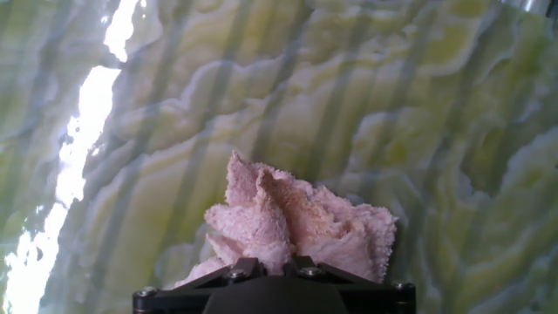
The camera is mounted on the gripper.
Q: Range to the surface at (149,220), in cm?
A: Maybe 28.0 centimeters.
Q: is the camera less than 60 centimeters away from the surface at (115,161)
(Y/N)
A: Y.
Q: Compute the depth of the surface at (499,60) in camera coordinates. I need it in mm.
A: Estimated at 267 millimeters.
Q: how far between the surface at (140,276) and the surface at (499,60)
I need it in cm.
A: Somewhere around 28.9 centimeters.
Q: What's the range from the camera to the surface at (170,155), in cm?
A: That's 27.7 centimeters.
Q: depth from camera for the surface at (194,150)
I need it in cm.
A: Roughly 27.6 centimeters from the viewpoint.
